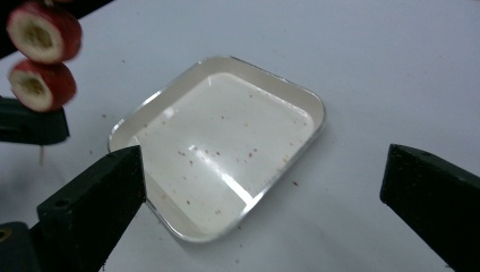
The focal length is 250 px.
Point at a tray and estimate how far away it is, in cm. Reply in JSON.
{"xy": [308, 96], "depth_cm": 20.7}
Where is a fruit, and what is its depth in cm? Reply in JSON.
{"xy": [40, 85], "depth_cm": 13.7}
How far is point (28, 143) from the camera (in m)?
0.157
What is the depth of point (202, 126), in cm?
22.7
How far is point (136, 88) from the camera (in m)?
0.289
